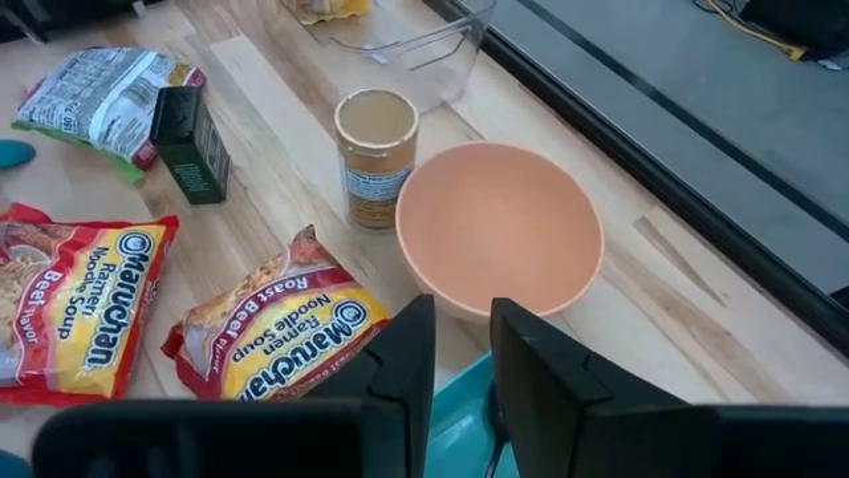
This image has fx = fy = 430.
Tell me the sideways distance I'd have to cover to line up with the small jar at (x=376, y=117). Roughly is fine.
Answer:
It's 5 cm left.
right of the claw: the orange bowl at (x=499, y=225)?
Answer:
Yes.
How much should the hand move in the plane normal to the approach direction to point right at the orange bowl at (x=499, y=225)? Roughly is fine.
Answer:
It's 5 cm right and 6 cm down in the gripper's frame.
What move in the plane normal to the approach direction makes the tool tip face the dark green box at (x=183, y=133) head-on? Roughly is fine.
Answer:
I'd say 19 cm left and 2 cm up.
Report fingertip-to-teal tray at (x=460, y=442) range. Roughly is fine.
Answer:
About 22 cm.
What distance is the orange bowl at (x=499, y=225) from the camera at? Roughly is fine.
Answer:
Close to 37 cm.
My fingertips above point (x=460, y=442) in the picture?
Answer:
Yes.
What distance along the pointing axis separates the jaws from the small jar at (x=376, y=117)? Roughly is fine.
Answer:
Around 22 cm forward.
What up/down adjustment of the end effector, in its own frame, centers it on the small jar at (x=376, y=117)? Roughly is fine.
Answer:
The up/down offset of the small jar at (x=376, y=117) from the tool axis, in the gripper frame, is 3 cm up.
